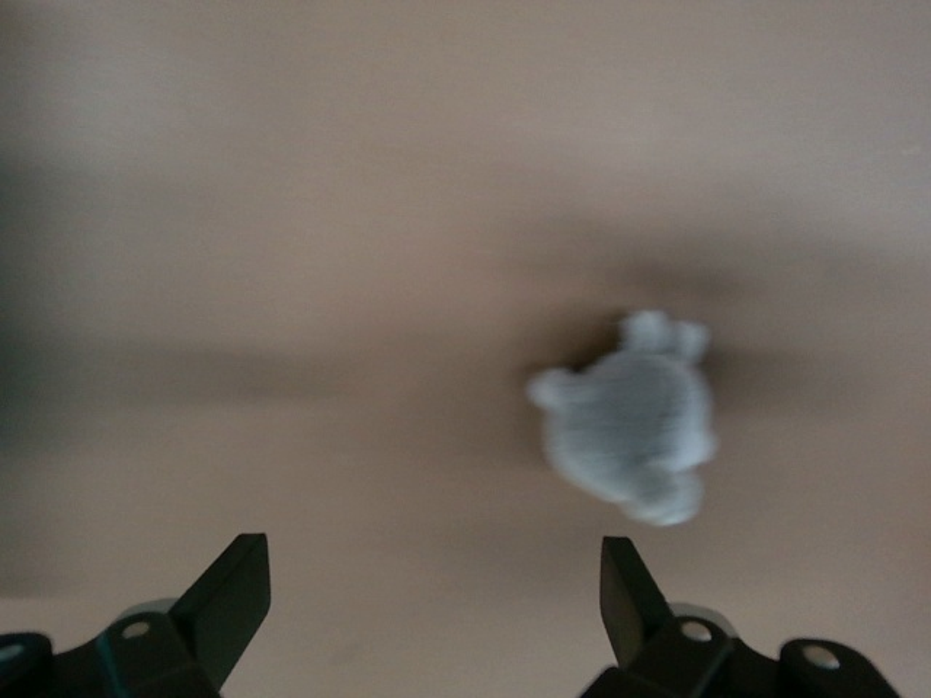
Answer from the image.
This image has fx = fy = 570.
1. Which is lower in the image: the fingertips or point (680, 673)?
Point (680, 673).
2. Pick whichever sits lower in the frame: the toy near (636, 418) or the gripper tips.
The gripper tips.
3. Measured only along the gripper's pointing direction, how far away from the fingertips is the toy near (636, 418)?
150 mm.
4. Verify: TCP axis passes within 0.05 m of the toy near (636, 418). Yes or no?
No.
